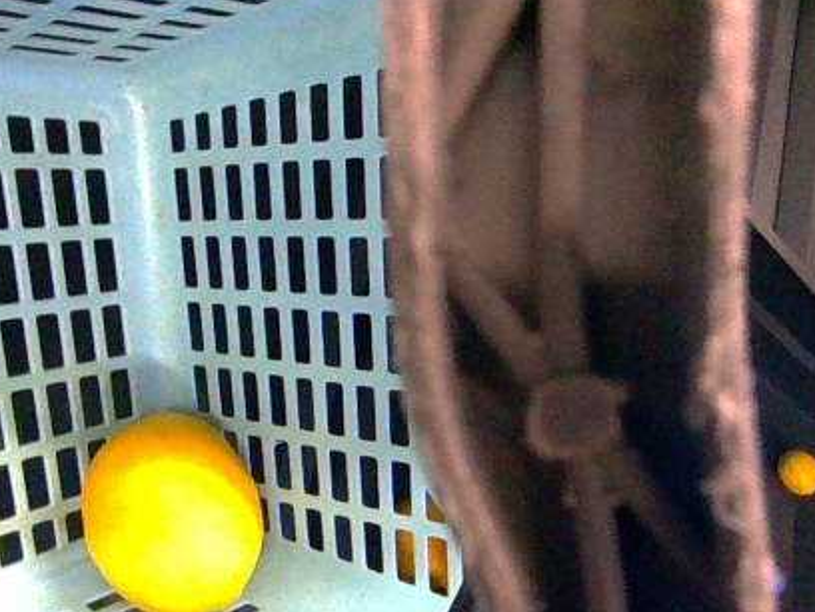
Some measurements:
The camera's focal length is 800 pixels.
Side to side, the width of the lemon is about six centimetres.
The scene depth at the lemon is twenty-nine centimetres.
